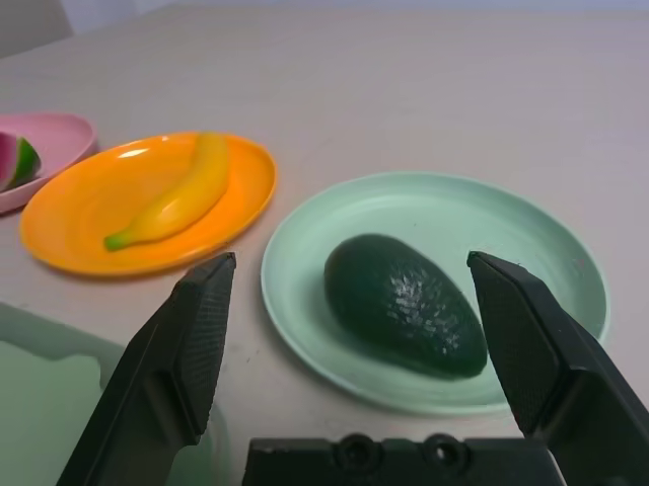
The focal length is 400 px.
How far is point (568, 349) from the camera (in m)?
0.08
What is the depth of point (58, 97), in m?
0.51
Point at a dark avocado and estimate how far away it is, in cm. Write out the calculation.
Position in the image: (405, 304)
Opposite edges: (335, 248), (476, 375)
Apparent size = sqrt((476 - 335)**2 + (375 - 248)**2) = 190 px
Real size ~ 8.2 cm
Depth = focal length * real size / apparent size = 400 * 8.2 / 190 = 17.3 cm
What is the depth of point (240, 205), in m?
0.30
